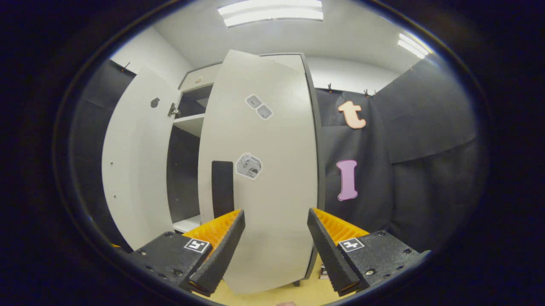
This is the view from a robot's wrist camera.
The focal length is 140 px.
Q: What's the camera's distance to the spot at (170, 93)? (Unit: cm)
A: It's roughly 35.1 centimeters from the lens.
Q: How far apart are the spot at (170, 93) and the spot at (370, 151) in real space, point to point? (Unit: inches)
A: Just about 47.1 inches.
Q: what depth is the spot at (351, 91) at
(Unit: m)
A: 0.945 meters from the camera.
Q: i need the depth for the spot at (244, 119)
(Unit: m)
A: 0.287 meters.
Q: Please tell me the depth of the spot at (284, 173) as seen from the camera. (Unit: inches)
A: Somewhere near 11.2 inches.
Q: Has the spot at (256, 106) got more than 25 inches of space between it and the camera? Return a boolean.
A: false
